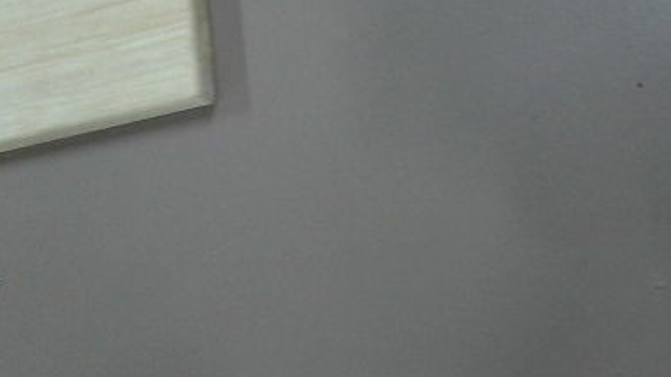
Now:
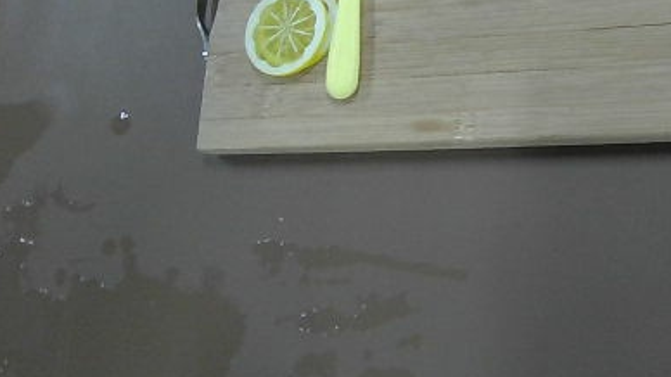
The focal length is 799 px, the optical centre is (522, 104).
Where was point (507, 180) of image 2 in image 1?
[30, 179]
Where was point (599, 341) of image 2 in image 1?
[123, 323]
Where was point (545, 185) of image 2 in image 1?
[65, 178]
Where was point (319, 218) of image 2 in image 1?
out of view
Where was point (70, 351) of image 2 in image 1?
out of view
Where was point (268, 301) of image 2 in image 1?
out of view
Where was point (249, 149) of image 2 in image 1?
out of view
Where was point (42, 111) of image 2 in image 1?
out of view
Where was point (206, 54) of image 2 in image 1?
out of view
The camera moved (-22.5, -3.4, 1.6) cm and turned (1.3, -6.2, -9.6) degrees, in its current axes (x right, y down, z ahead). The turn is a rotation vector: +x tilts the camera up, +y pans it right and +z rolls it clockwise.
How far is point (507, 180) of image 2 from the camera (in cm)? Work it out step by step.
Same point in image 1: (30, 179)
Lens distortion: small
Without the rotation = (30, 179) rotated by (-1.3, 6.2, 9.6) degrees = (135, 121)
Parallax in x = 135 − 507 = -372 px
Pixels from centre = 135 − 522 = -387 px
Depth = (focal length × move right − pixels from centre × move ahead) / parallax = (799 × (-22.5) − (-387) × 1.6) / (-372) = (-17977.5 − (-619.2)) / (-372) = -17358.3 / (-372) = 46.7 cm
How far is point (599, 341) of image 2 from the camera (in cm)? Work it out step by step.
Same point in image 1: (123, 323)
Lens distortion: small
Without the rotation = (123, 323) rotated by (-1.3, 6.2, 9.6) degrees = (193, 272)
Parallax in x = 193 − 599 = -406 px
Pixels from centre = 193 − 522 = -329 px
Depth = (focal length × move right − pixels from centre × move ahead) / parallax = (799 × (-22.5) − (-329) × 1.6) / (-406) = (-17977.5 − (-526.4)) / (-406) = -17451.1 / (-406) = 43.0 cm
